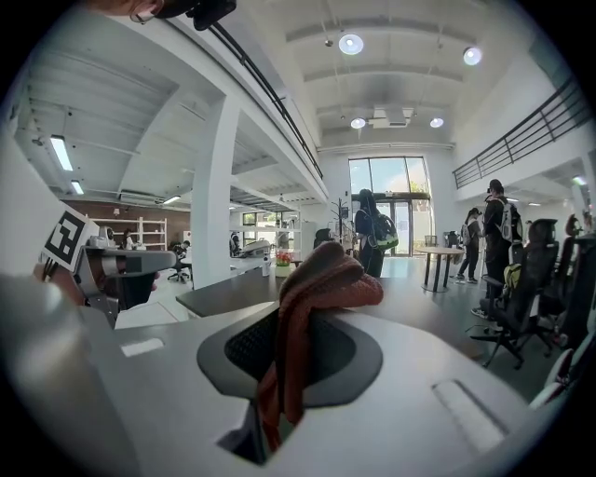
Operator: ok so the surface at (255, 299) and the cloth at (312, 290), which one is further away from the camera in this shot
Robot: surface at (255, 299)
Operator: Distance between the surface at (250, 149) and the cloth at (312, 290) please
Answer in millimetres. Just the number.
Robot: 2926
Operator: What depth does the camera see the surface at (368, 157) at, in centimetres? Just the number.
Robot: 516.9
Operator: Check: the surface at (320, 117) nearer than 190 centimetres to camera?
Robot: no
